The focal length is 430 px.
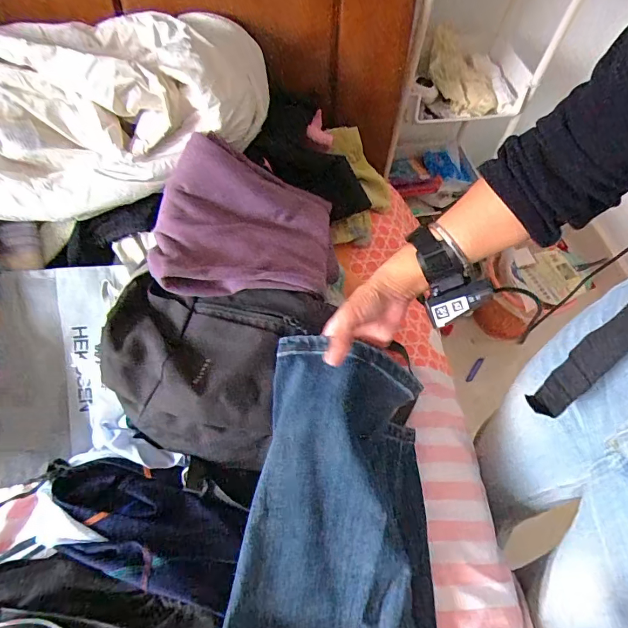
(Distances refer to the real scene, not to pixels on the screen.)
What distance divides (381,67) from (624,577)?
0.793 meters

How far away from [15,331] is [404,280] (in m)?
0.498

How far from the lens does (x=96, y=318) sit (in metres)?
0.566

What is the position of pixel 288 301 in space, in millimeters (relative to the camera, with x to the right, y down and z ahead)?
(-32, -15, 538)

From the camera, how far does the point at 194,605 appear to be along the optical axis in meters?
0.396

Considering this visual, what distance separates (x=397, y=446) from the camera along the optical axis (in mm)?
552

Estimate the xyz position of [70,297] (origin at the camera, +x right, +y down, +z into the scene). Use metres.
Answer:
(-0.321, -0.022, 0.563)

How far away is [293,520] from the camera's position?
43.1 cm

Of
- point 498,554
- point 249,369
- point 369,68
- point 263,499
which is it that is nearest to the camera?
point 263,499

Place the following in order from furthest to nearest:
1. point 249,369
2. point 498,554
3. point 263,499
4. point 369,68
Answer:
point 369,68 > point 498,554 > point 249,369 > point 263,499

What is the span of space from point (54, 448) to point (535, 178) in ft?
2.015

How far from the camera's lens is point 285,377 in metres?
0.460

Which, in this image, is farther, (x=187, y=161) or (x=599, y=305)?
(x=187, y=161)

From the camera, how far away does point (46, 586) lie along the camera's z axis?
1.318 feet

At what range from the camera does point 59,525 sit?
1.469ft

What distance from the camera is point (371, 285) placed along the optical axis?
440mm

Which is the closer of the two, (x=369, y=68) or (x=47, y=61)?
(x=47, y=61)

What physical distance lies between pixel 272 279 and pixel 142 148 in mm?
237

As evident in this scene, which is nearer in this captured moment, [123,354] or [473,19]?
[123,354]

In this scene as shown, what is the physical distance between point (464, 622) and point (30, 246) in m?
0.709

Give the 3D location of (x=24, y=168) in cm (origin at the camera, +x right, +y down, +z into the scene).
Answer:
(-37.6, -18.9, 55.4)

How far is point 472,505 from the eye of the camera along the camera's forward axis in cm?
55.6

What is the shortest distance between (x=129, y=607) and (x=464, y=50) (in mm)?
1118
